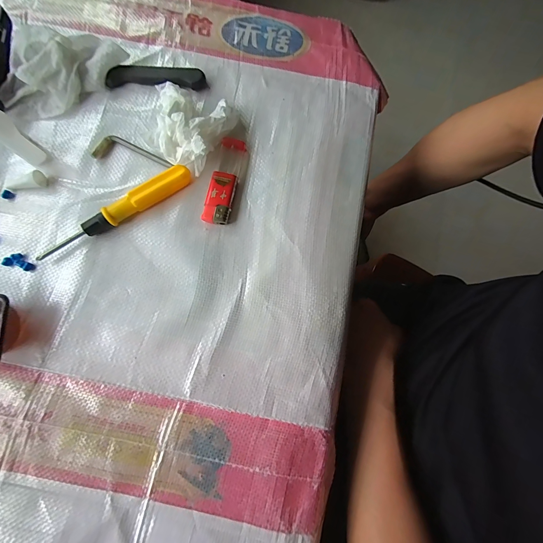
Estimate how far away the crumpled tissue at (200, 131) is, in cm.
26.2
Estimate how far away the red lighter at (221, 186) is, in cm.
26.7
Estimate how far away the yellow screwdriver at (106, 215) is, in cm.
25.5
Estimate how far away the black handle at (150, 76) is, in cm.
28.7
